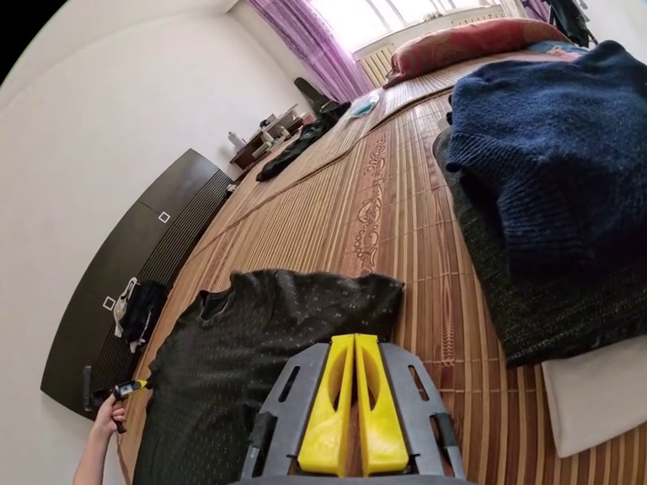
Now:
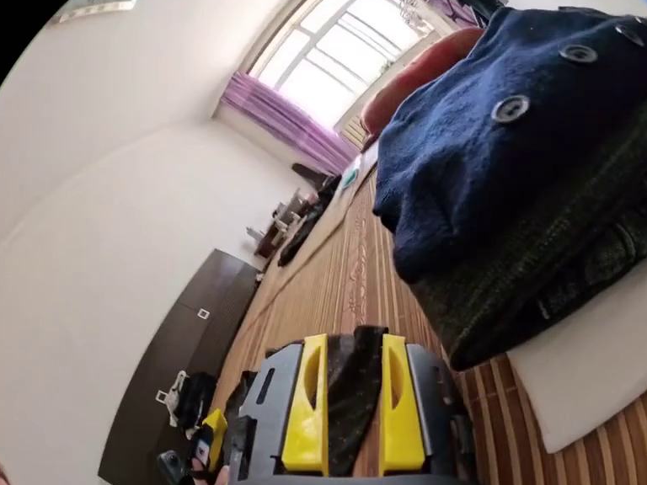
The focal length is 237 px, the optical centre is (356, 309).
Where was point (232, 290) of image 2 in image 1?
[200, 195]
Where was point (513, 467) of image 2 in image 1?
[521, 462]
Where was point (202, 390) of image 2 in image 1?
[152, 300]
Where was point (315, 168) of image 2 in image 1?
[319, 88]
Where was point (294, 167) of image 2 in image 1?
[297, 81]
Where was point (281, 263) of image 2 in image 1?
[261, 178]
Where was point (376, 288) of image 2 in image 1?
[394, 240]
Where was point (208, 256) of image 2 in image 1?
[181, 155]
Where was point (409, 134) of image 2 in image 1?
[500, 100]
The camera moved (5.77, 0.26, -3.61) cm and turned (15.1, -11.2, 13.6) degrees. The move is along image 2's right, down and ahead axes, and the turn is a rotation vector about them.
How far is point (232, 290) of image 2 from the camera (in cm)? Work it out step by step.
In image 1: (200, 195)
Lens distortion: too large to triangulate
Depth by eye ≈ 213.8 cm
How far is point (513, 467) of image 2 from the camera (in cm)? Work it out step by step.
In image 1: (521, 462)
Lens distortion: too large to triangulate
Depth by eye ≈ 9.7 cm
